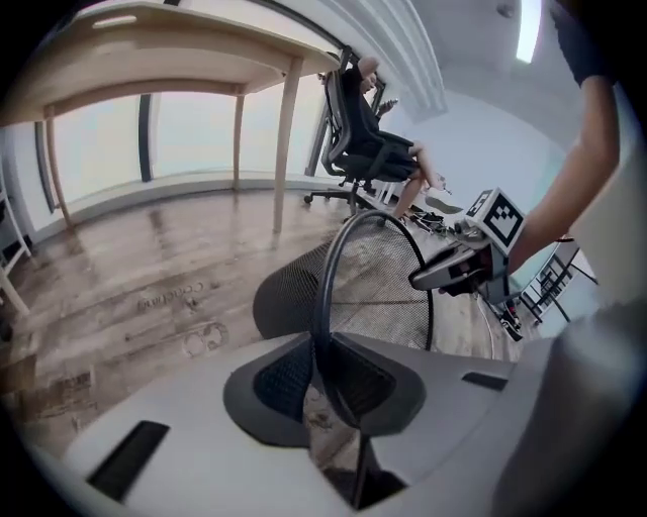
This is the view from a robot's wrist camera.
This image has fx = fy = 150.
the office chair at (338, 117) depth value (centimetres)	74.1
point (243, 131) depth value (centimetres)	102.6
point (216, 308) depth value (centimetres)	34.5
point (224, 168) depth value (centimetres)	113.7
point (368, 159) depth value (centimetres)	84.3
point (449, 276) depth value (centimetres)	17.5
